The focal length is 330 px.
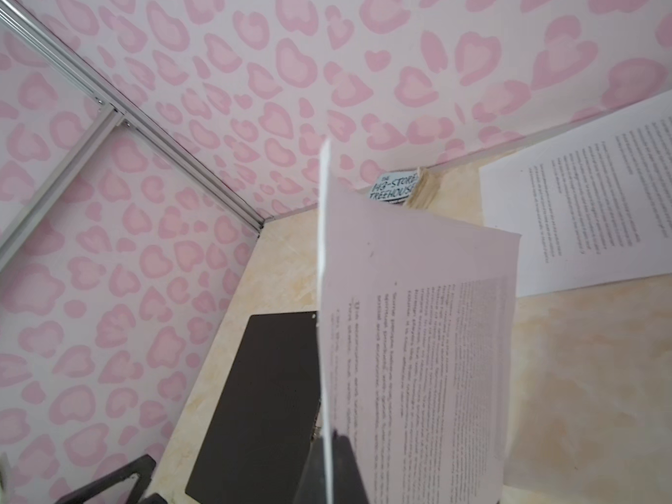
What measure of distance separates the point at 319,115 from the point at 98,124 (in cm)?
44.8

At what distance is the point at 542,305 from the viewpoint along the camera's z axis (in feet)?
1.146

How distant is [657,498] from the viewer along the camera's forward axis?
232 millimetres

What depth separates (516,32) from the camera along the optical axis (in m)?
0.411

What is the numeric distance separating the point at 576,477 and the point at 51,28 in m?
0.988

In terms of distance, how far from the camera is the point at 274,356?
0.569 metres

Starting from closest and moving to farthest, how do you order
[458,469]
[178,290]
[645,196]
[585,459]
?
[458,469], [585,459], [645,196], [178,290]

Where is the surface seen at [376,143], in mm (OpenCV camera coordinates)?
(71, -181, 604)

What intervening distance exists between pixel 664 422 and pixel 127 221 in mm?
861

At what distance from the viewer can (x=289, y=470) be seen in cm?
42.6

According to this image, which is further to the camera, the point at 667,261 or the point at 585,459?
the point at 667,261

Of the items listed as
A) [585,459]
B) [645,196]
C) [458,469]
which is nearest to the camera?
[458,469]

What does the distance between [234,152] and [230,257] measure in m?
0.267

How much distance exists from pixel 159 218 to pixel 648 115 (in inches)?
33.51

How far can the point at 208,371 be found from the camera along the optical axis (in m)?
0.677

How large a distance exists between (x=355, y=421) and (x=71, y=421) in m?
0.744

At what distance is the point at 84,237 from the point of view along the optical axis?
25.49 inches

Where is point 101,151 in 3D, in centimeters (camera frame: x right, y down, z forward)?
(-49.4, -19.6, 68.9)

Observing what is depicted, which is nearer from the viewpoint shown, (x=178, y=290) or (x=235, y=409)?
(x=235, y=409)

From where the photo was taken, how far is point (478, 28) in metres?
0.420

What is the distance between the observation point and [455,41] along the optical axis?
439 millimetres

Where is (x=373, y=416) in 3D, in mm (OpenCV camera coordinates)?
(13, 56, 118)

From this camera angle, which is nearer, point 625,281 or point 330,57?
point 625,281
